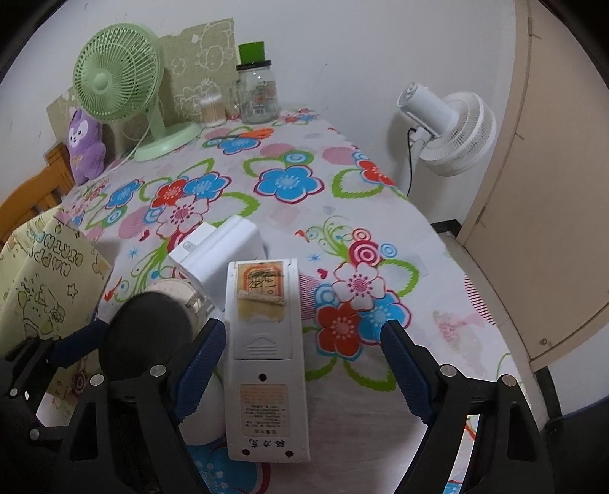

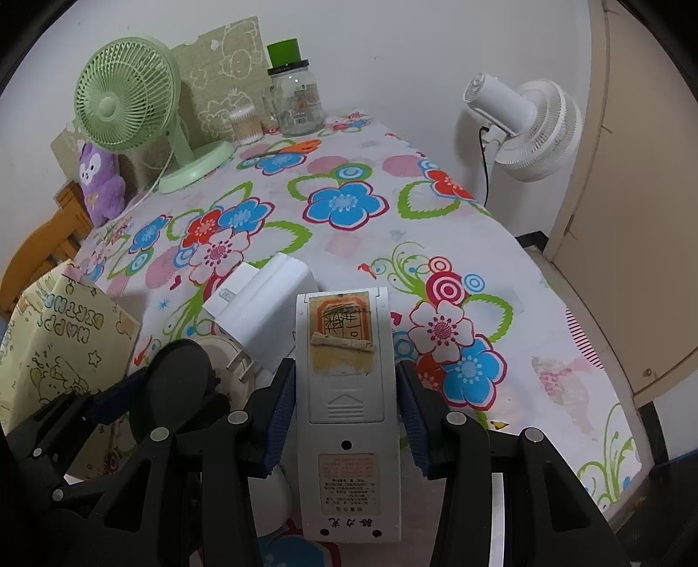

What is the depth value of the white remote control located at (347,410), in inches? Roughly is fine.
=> Roughly 4 inches.
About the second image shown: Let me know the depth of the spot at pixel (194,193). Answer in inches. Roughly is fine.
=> Roughly 14 inches.
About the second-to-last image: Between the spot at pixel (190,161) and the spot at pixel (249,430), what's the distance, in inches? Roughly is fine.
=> Roughly 15 inches.
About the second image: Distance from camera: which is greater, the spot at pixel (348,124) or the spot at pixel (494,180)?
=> The spot at pixel (494,180).
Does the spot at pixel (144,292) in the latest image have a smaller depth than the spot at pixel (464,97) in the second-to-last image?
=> Yes.
